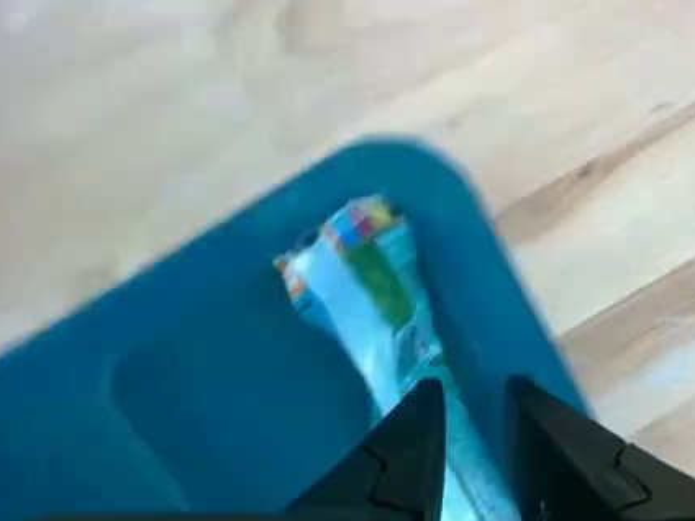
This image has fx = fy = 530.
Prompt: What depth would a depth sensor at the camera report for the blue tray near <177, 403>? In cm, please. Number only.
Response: 16.9

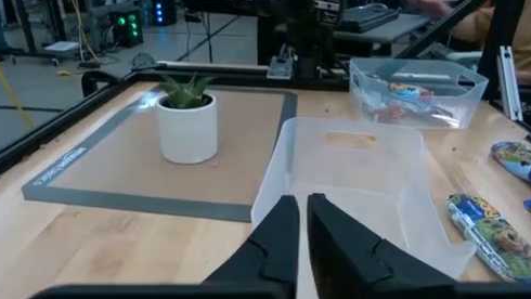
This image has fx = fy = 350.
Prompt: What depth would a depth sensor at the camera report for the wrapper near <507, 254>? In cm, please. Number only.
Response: 28.4

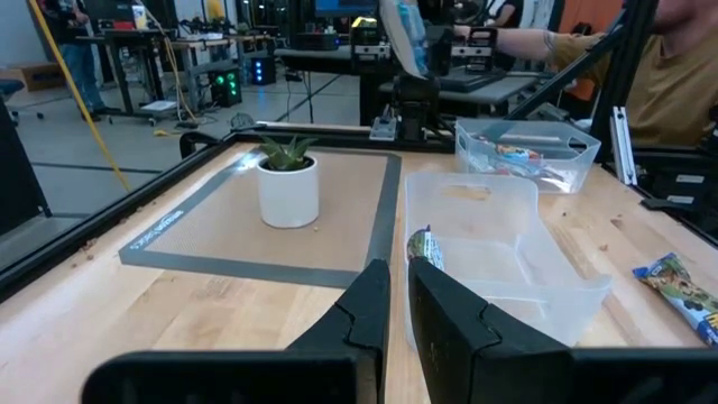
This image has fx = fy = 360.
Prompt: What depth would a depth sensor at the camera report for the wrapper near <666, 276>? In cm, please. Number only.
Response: 34.2

